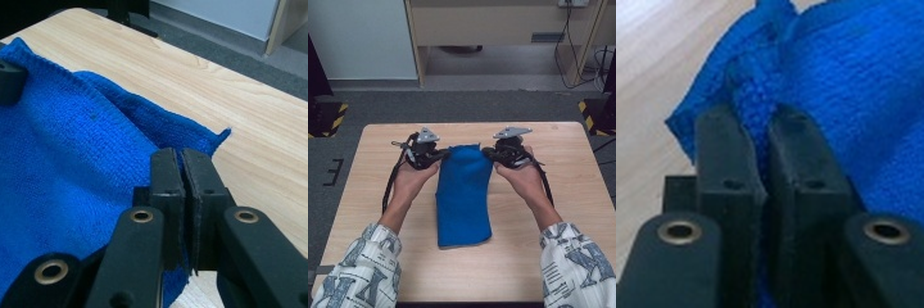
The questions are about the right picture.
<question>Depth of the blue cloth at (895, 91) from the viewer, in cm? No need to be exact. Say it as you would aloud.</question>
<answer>Twelve centimetres.</answer>
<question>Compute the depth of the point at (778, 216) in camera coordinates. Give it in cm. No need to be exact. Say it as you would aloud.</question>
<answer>Nine centimetres.</answer>
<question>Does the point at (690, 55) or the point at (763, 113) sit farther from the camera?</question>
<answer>The point at (690, 55).</answer>
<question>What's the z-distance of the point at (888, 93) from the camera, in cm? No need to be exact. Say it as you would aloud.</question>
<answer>Twelve centimetres.</answer>
